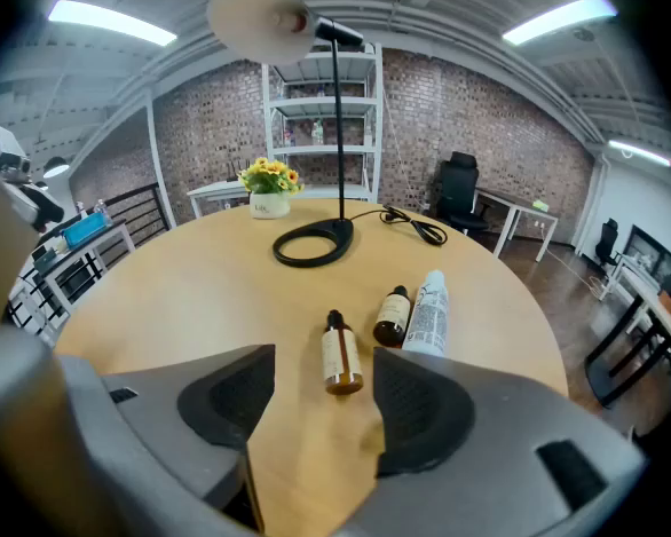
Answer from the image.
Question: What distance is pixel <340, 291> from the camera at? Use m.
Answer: 0.25

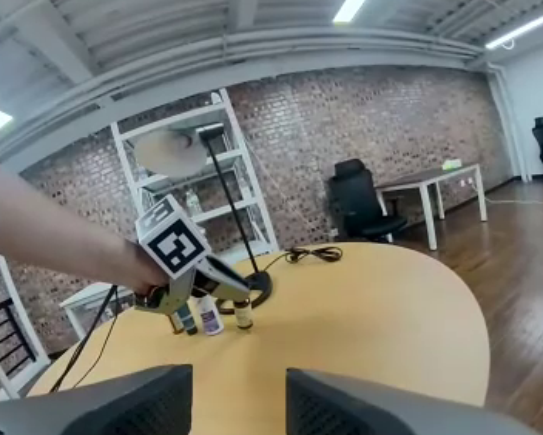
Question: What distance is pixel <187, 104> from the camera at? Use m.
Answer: 2.47

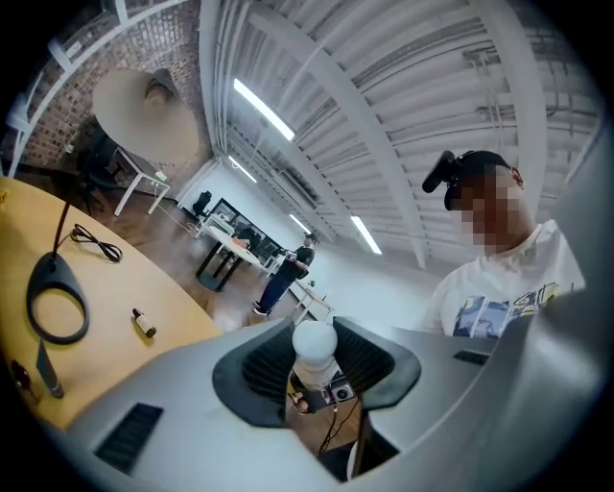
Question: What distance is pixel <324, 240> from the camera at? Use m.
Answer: 5.90

